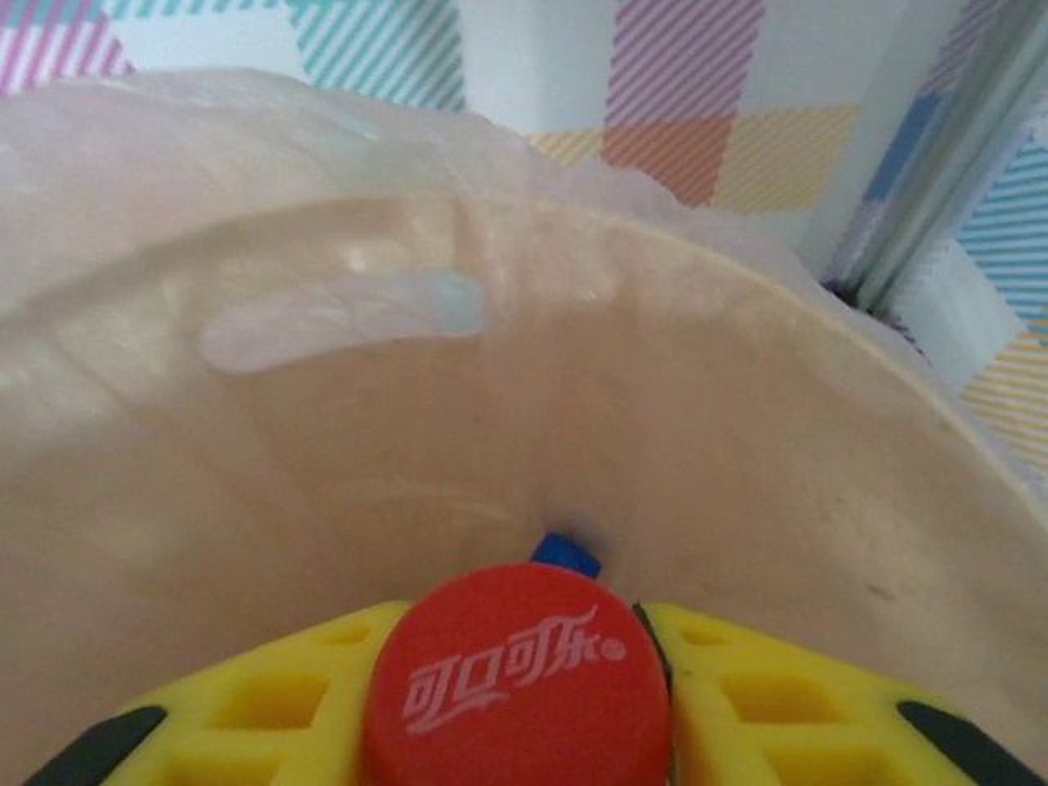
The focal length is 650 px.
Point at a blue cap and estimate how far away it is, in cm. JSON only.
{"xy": [565, 551], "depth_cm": 27.6}
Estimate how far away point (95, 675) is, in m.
0.202
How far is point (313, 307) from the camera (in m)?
0.186
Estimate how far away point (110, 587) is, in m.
0.196
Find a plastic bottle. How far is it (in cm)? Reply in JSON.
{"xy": [516, 672], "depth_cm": 6.6}
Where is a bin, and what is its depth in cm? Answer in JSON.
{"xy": [328, 457], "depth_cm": 24.0}
